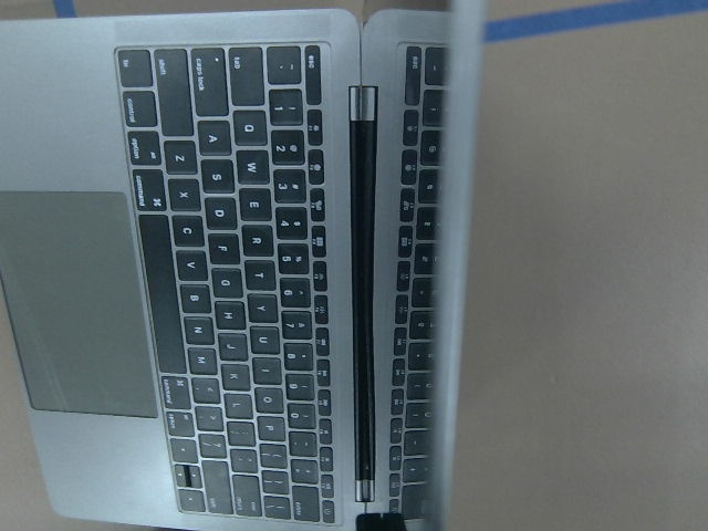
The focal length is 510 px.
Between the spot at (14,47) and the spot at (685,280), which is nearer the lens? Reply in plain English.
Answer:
the spot at (14,47)
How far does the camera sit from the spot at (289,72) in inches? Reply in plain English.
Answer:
9.1 inches or so.
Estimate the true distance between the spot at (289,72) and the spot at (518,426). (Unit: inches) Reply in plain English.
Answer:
~10.2 inches
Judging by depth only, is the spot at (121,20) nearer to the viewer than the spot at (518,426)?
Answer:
yep
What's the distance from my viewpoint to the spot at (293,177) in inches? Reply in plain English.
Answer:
It's roughly 9.7 inches from the lens.
